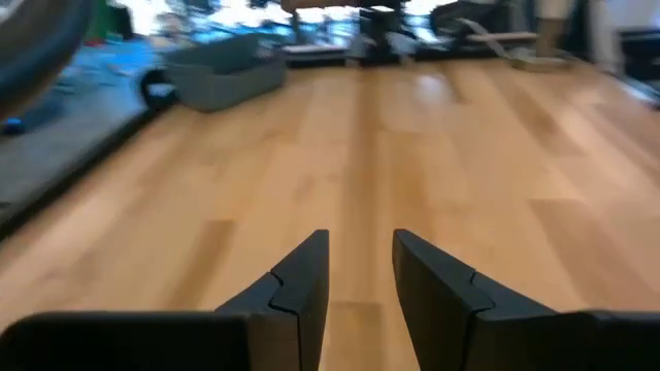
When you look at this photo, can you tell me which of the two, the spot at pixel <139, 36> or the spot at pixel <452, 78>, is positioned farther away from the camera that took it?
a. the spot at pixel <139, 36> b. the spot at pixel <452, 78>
a
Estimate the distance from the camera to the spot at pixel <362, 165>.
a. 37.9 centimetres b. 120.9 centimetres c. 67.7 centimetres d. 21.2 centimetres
a
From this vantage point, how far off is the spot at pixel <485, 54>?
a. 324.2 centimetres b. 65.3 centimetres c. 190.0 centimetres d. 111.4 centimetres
b
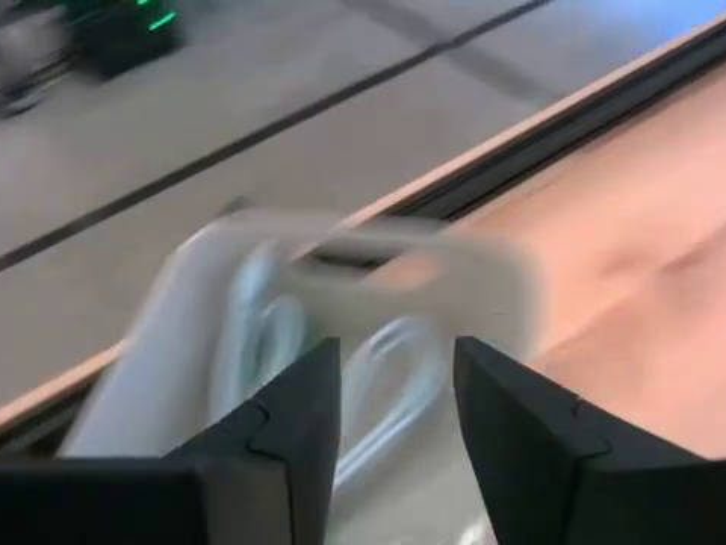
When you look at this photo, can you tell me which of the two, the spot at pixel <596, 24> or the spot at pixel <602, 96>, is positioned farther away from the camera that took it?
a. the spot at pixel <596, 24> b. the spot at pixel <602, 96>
a
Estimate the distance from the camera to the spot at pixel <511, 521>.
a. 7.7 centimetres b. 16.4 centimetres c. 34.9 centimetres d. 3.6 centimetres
a
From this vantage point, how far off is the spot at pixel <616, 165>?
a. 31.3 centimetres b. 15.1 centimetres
a
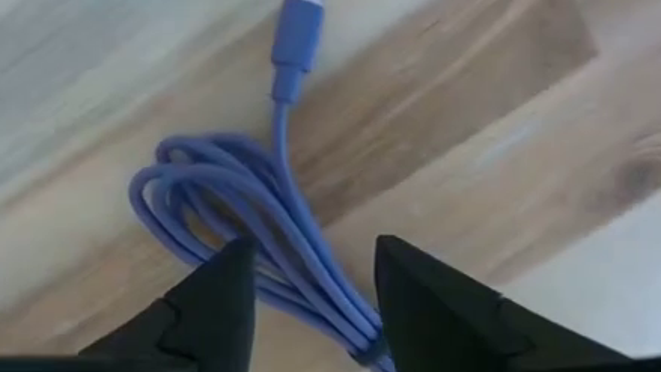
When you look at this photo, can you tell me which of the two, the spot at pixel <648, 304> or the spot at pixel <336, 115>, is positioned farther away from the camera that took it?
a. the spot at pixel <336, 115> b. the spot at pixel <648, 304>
b
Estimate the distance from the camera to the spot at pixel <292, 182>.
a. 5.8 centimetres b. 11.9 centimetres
b
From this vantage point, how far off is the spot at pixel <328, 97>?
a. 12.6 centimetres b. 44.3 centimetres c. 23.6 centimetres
a
